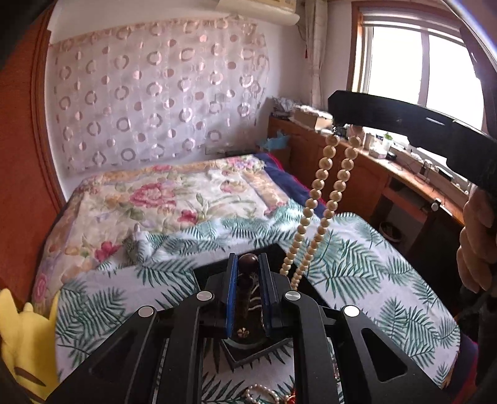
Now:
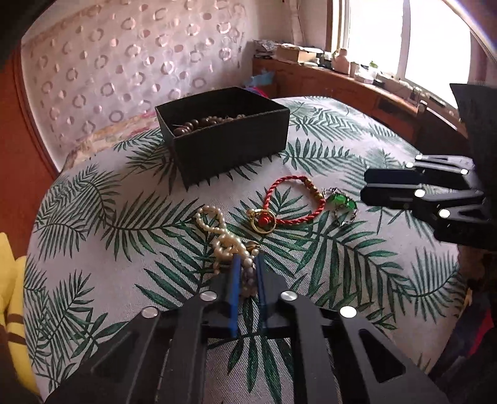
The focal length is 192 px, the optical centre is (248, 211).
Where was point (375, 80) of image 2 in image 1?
[388, 153]
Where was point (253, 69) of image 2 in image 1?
[268, 128]
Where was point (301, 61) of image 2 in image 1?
[318, 128]
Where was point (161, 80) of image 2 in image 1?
[178, 126]
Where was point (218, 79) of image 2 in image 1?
[234, 134]
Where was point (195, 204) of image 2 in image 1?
[242, 384]
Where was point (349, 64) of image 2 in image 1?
[365, 135]
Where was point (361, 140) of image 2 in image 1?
[378, 292]
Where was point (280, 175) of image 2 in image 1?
hidden
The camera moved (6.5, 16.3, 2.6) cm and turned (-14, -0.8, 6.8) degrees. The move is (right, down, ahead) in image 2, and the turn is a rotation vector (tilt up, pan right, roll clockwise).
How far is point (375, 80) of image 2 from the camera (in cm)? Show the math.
Match in image 1: (388, 153)
Lens distortion: too large to triangulate
Depth by eye: about 96.7 cm
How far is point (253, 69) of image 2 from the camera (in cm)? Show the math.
Match in image 1: (268, 128)
Lens distortion: too large to triangulate
Depth by eye: about 175.9 cm
